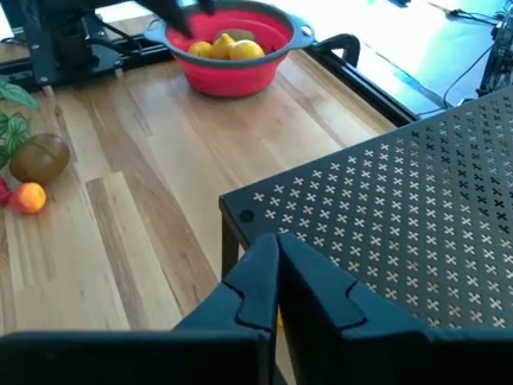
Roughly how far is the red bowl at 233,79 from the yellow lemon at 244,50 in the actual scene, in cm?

Around 4.5 centimeters, point to point.

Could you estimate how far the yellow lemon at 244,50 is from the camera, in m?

0.535 meters.

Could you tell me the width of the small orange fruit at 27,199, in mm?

I'd estimate 29 millimeters.

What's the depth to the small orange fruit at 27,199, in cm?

The depth is 40.6 centimeters.

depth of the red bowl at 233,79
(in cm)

Maybe 52.8 centimeters.

